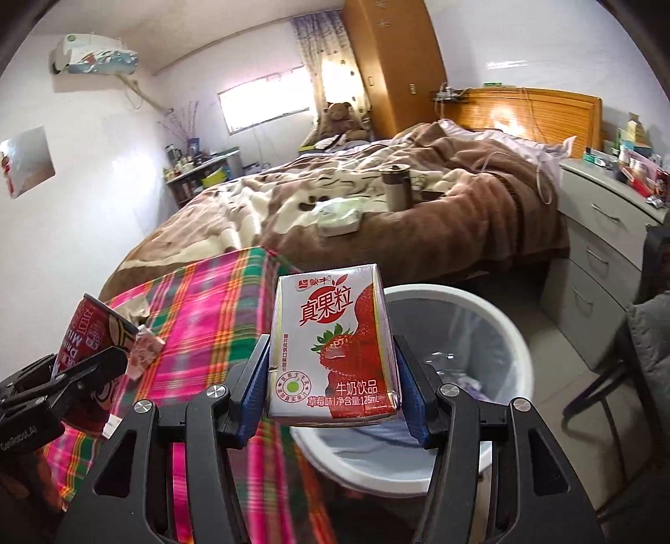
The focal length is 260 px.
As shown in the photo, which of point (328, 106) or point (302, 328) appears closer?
point (302, 328)

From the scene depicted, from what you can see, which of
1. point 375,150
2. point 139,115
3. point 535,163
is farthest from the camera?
point 139,115

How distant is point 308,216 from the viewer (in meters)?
0.750

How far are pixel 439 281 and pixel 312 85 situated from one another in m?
2.372

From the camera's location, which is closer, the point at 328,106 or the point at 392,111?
the point at 392,111

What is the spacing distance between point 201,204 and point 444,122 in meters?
1.603

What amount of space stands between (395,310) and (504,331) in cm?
14.3

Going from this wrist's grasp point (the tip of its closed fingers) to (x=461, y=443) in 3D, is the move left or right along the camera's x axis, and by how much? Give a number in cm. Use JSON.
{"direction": "right", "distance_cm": 3.4}

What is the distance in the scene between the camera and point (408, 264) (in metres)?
0.606

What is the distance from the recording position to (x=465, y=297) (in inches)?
10.76

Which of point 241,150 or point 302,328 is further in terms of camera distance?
point 241,150

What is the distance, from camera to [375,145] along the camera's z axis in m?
1.544

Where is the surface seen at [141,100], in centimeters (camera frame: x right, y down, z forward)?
(-186.7, -177.3, 157.9)

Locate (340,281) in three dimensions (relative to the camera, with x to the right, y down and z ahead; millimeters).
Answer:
(5, 2, 119)

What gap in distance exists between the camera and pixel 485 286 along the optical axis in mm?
933

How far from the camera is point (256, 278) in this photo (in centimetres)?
43.6

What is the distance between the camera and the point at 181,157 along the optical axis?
2257mm

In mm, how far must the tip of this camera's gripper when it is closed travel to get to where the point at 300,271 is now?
480

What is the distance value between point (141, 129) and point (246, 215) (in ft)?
6.835

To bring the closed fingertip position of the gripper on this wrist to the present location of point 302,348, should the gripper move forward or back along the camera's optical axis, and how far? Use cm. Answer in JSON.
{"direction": "back", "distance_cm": 2.7}

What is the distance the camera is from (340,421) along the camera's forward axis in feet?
0.268

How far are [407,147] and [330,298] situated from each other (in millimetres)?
1386

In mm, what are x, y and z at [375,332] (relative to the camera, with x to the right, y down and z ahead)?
(19, 22, 101)

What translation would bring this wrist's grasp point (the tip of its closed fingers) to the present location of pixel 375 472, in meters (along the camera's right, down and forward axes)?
(0.037, 0.120, 0.032)

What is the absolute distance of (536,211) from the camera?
560 mm

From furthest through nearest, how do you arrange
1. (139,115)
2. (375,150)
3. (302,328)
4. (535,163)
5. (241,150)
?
(241,150), (139,115), (375,150), (535,163), (302,328)

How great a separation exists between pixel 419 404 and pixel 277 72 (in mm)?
2946
